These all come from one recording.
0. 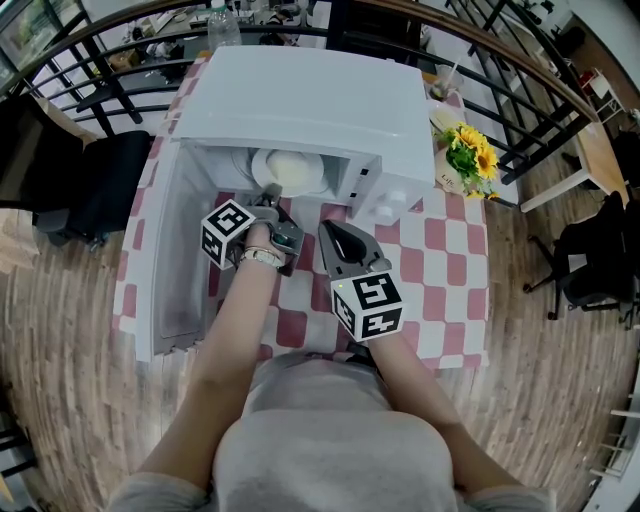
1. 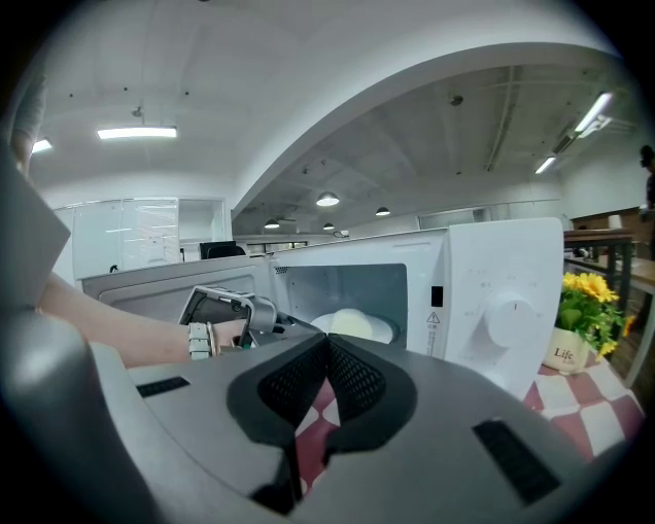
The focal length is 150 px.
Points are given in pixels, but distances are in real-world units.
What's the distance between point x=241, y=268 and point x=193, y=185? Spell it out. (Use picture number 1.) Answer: Three hundred fifty-nine centimetres
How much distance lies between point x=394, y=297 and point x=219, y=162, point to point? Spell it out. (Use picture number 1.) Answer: Four hundred one centimetres
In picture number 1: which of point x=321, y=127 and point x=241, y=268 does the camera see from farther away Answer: Point x=321, y=127
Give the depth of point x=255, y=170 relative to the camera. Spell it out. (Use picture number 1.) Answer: Two hundred four centimetres
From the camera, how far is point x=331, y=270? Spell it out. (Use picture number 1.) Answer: Fifty-one centimetres
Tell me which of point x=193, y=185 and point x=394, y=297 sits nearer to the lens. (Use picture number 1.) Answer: Point x=394, y=297
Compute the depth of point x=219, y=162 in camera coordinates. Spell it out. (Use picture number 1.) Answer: Two hundred sixty-one centimetres
